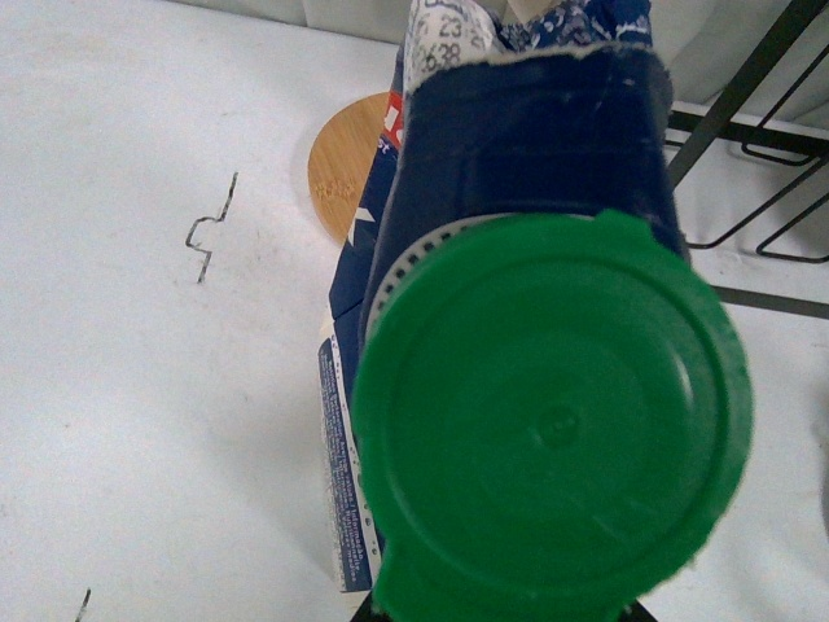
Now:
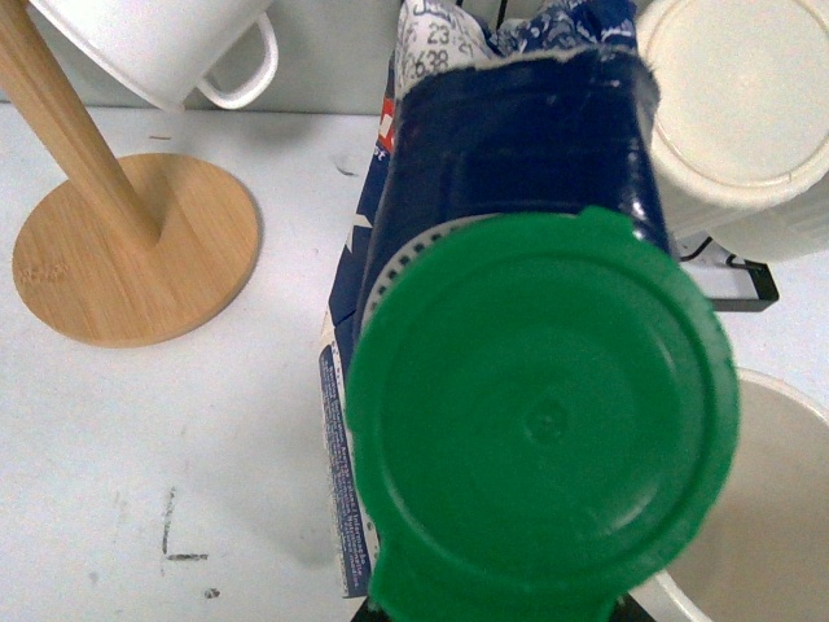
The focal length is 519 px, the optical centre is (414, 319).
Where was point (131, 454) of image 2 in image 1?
hidden
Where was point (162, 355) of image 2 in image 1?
hidden
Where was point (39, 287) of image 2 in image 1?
[332, 203]
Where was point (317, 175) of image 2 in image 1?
hidden
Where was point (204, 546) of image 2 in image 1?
hidden
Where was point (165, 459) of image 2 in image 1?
hidden
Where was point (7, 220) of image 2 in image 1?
[284, 135]
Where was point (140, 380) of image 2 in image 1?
hidden
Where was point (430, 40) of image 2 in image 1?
moved
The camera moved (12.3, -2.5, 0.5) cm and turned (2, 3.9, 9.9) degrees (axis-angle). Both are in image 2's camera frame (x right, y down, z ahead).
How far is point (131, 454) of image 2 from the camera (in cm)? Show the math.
Same point in image 1: hidden, so can't triangulate
Depth by eye ≈ 24.1 cm
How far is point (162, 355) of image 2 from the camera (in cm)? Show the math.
Same point in image 1: hidden, so can't triangulate
Depth by eye ≈ 26.6 cm
